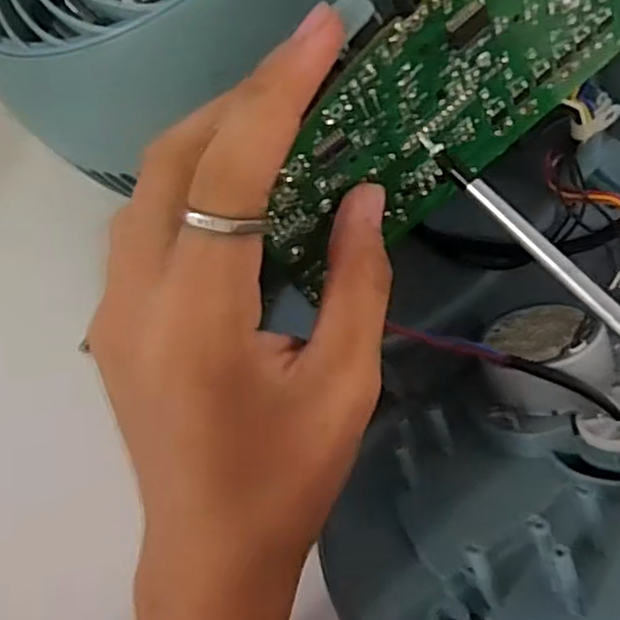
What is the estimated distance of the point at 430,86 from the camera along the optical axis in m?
0.209

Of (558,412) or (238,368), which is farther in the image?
(558,412)

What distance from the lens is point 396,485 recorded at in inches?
11.22

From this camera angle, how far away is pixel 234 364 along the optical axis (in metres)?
0.178

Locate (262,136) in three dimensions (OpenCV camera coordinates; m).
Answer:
(-0.011, -0.041, 0.165)

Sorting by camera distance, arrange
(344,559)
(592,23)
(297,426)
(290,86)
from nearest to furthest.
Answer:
(290,86)
(297,426)
(592,23)
(344,559)

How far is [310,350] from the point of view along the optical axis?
0.203 meters

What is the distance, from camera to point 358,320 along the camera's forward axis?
8.23 inches

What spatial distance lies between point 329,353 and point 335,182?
0.174 feet

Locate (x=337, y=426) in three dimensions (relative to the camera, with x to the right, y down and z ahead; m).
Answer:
(0.008, 0.033, 0.205)

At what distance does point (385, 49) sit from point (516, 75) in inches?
2.43

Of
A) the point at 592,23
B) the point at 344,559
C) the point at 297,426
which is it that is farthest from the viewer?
the point at 344,559

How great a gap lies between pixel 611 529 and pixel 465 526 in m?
0.049

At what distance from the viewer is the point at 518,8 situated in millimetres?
208

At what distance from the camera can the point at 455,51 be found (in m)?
0.205

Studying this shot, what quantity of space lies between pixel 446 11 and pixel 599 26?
74 mm

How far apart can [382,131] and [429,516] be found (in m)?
0.144

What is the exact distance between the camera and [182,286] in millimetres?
174

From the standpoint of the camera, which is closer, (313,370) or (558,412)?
(313,370)

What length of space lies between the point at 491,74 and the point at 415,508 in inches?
6.26

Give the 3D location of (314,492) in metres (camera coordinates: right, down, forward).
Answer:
(0.001, 0.053, 0.211)

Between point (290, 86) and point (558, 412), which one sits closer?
point (290, 86)

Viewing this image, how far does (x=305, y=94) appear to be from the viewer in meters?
0.168
